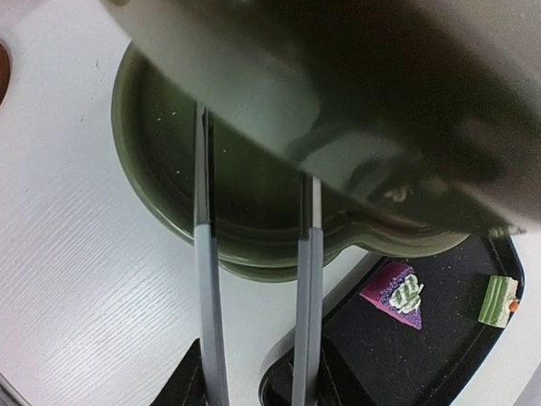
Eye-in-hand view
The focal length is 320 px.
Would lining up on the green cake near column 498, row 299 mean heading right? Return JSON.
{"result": true}

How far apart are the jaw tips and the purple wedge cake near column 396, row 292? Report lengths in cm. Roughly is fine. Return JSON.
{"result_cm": 21}

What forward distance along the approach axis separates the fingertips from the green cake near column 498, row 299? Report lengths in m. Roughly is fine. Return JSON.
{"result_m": 0.16}

